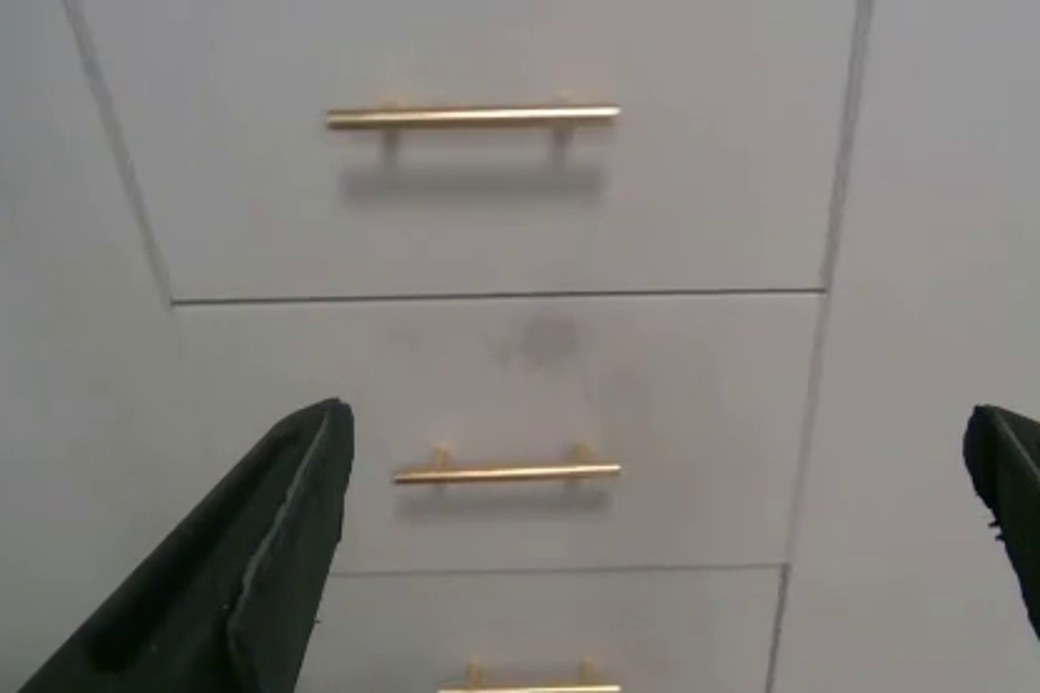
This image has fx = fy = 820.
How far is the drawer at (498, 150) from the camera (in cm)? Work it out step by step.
True span ≈ 40.1 cm
Endpoints: (125, 150), (836, 150)
Span in pixels = 836 - 125 = 711 px
Depth = focal length × true span / span in pixels = 820 × 40.1 / 711 = 46.2 cm
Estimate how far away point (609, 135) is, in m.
0.459
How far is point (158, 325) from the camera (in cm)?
51.3
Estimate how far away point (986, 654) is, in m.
0.752
